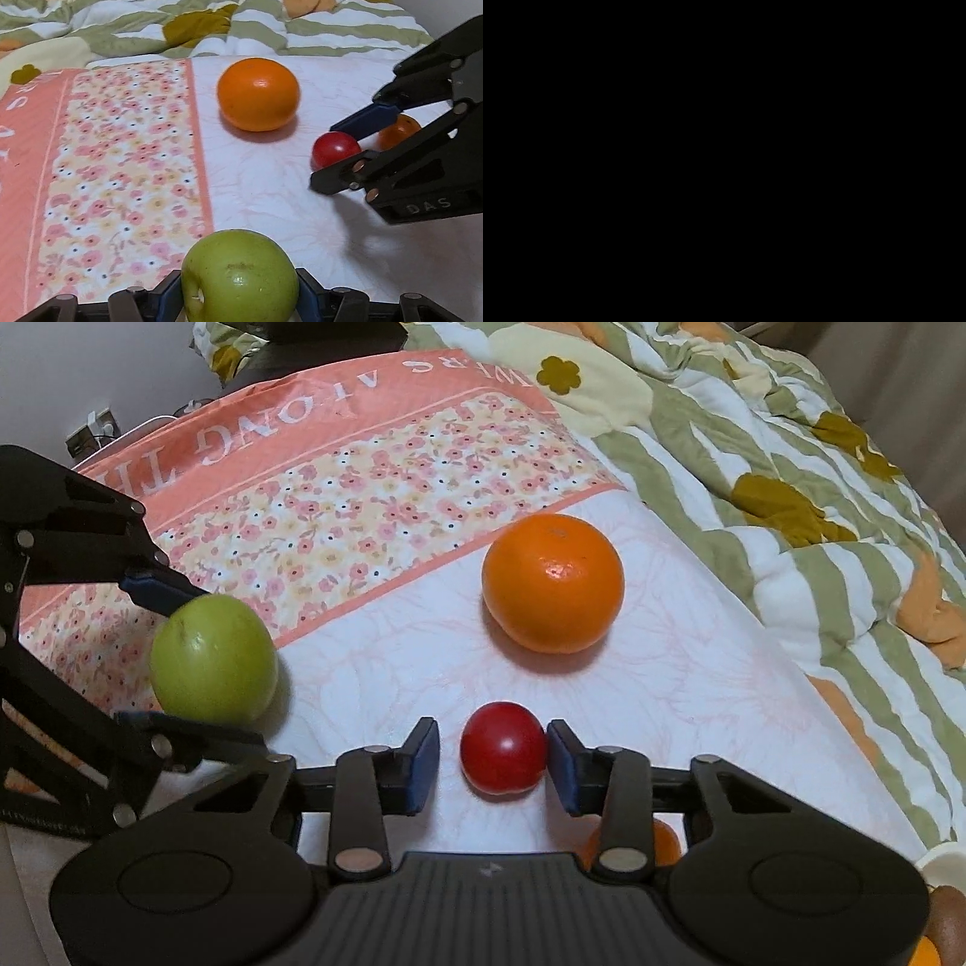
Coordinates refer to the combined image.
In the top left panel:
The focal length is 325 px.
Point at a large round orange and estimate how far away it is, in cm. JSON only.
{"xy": [258, 94], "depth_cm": 20.0}
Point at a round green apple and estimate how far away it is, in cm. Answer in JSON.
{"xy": [239, 286], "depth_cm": 11.8}
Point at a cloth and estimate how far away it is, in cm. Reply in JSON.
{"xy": [119, 170], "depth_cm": 20.2}
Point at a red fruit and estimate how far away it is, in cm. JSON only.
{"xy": [336, 150], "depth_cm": 19.4}
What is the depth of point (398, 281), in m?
0.174
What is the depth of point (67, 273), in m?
0.162
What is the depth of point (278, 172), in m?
0.210
